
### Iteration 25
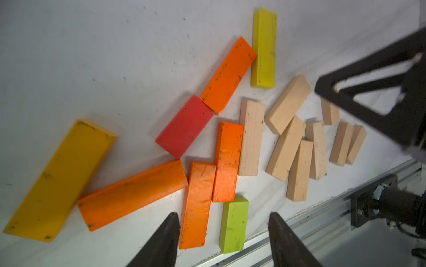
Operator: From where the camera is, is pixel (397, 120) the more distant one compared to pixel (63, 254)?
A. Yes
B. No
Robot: B
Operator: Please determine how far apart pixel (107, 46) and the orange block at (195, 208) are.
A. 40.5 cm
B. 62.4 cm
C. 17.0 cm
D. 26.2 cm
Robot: C
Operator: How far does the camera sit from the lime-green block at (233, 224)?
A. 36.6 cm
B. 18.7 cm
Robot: B

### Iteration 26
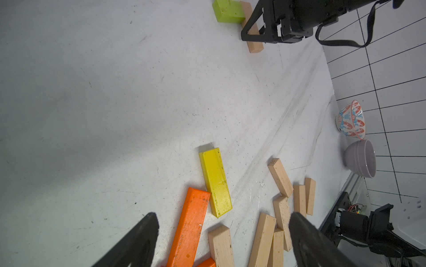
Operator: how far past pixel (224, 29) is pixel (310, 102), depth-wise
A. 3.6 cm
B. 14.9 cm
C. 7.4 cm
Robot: B

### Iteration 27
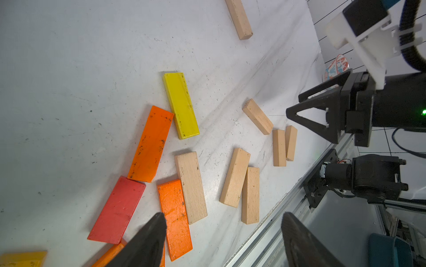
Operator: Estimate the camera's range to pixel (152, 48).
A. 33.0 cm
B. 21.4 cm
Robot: B
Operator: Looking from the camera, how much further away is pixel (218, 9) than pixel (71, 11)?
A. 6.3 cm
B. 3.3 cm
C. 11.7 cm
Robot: C
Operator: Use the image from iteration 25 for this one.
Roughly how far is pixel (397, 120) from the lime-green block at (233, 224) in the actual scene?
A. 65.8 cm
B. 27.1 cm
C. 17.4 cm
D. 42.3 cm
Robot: C

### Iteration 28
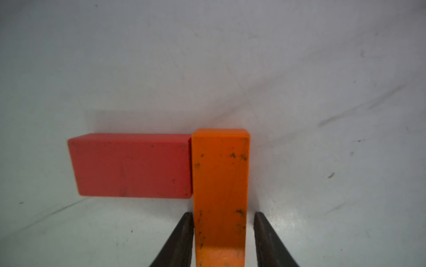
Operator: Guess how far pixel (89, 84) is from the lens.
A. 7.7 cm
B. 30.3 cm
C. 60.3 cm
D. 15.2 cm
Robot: A

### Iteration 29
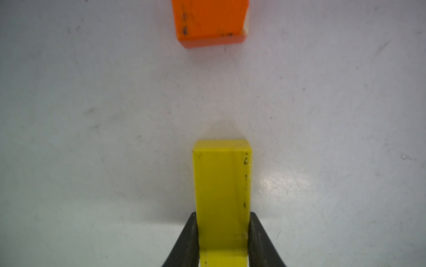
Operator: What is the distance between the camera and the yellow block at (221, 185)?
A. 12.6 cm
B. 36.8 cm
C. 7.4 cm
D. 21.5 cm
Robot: C
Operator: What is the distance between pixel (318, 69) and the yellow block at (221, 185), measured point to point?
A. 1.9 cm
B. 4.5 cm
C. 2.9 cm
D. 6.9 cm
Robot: D
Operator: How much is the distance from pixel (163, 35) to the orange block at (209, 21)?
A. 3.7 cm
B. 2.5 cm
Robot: B

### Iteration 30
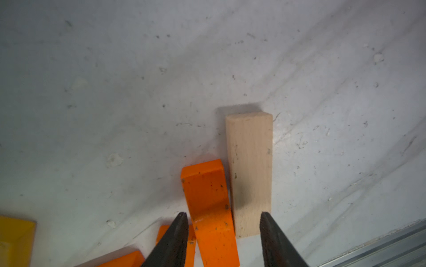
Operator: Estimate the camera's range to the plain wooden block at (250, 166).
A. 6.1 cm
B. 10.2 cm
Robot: B
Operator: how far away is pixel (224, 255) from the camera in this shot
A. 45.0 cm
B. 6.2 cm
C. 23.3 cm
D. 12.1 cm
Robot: D
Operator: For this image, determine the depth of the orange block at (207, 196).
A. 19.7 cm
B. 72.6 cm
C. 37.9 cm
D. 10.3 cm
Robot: D
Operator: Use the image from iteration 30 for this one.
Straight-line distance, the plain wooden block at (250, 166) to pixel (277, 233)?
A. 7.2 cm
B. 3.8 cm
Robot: B
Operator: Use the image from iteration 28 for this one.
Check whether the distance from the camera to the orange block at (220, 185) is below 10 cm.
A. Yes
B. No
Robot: A
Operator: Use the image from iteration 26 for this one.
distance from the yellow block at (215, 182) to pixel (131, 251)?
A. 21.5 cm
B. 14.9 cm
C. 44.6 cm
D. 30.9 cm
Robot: B
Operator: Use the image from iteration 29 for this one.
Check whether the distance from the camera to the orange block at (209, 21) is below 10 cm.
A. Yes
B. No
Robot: A
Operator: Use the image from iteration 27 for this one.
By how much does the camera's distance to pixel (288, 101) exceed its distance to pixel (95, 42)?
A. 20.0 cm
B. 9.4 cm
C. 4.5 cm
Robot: A
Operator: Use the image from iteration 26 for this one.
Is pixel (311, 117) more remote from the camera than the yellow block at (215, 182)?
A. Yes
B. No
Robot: A
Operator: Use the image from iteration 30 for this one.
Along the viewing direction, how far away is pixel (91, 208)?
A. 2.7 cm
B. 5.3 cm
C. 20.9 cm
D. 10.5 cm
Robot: D
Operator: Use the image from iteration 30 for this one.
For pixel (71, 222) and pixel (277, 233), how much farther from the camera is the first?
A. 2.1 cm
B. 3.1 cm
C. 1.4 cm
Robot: B
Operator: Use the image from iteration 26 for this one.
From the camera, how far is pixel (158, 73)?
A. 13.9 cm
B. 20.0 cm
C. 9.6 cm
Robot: B
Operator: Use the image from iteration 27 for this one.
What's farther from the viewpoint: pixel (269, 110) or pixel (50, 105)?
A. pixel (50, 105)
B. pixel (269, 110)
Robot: B
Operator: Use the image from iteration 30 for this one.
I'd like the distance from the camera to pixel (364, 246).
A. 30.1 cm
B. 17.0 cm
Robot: B
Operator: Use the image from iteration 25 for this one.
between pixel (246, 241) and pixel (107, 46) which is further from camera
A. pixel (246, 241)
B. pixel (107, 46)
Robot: A
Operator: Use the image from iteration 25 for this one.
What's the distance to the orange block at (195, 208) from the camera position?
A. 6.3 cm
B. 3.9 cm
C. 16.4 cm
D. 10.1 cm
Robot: C
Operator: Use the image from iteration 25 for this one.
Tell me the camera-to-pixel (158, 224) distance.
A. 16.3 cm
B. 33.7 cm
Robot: A
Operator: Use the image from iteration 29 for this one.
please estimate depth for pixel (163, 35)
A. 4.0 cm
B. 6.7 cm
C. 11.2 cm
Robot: B
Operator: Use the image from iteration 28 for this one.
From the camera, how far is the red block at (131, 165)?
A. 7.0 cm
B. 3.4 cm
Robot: A
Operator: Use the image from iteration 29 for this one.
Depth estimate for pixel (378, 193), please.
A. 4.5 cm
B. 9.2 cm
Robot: B
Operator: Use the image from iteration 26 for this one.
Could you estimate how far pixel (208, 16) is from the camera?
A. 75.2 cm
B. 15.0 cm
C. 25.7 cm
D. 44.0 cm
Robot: C
